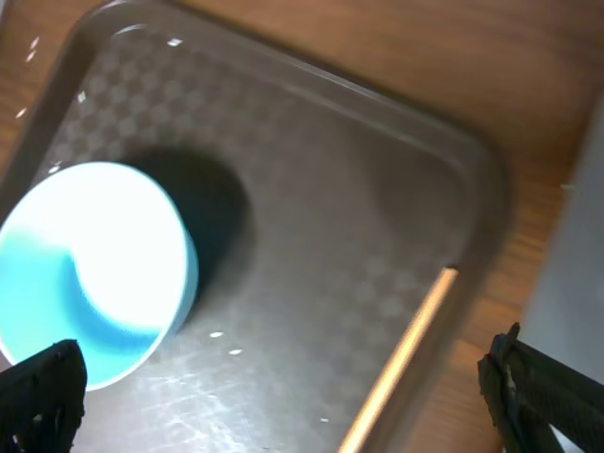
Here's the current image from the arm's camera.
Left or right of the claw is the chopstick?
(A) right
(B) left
(A)
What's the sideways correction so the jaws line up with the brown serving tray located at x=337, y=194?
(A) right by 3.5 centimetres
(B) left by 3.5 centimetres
(A)
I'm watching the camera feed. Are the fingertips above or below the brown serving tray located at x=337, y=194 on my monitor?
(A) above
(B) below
(B)
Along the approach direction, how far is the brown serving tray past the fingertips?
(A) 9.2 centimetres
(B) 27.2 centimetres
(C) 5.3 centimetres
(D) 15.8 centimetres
(D)
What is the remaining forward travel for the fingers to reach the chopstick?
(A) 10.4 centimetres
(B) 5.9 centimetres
(A)
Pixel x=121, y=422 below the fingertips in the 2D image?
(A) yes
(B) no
(A)
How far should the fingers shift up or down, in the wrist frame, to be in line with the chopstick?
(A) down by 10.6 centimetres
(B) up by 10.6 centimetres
(A)
